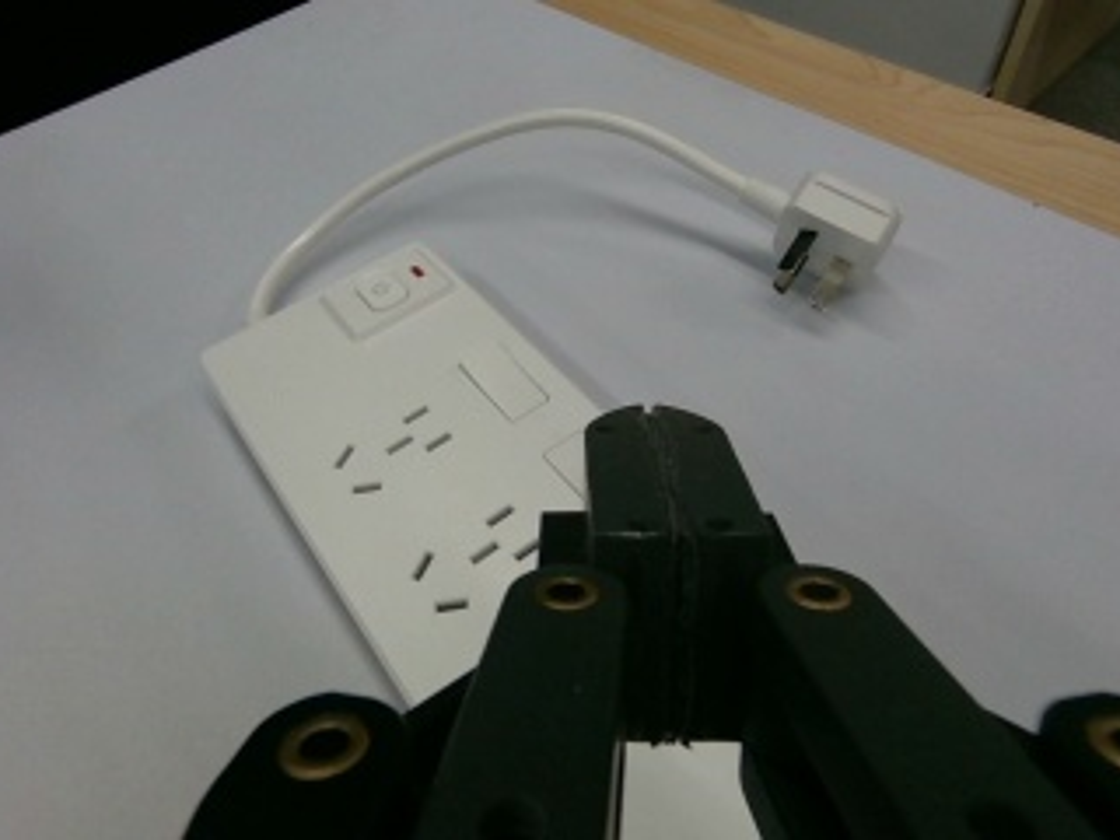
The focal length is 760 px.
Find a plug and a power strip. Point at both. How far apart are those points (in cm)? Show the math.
Plug: at (838, 222), depth ~ 24.7 cm
Power strip: at (407, 411), depth ~ 22.2 cm
Difference in the image plane ~ 14.8 cm
Depth difference = 24.7 - 22.2 = 2.5 cm
Distance = sqrt(difference in the image plane**2 + depth difference**2) = sqrt(14.8**2 + 2.5**2) = 15.0 cm
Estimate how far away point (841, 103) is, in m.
0.385
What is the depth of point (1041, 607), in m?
0.197
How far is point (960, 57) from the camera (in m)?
1.286
